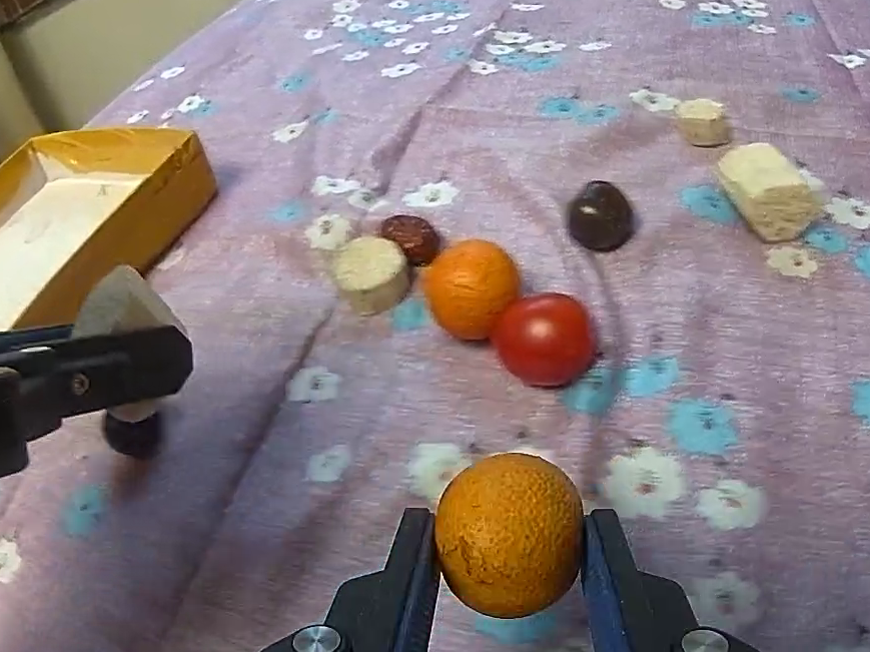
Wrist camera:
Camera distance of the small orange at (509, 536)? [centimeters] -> 10.4
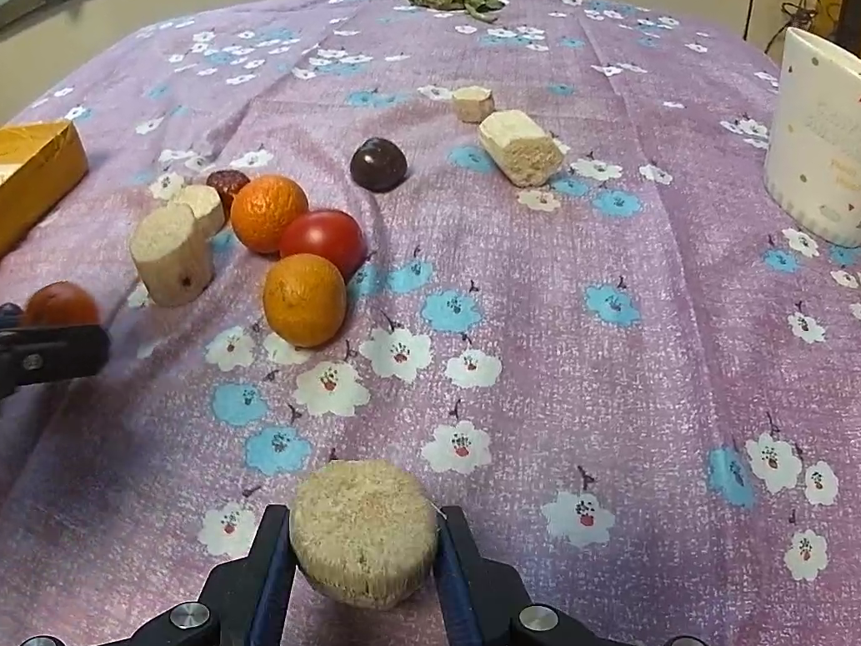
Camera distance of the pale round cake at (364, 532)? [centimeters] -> 10.0
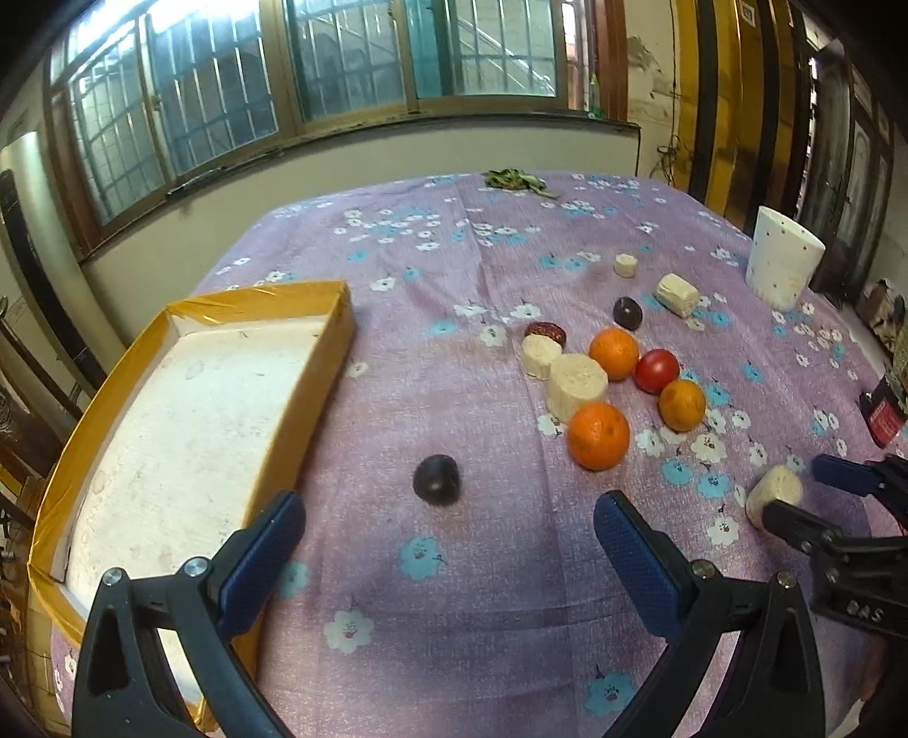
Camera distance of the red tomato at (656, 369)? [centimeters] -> 19.4
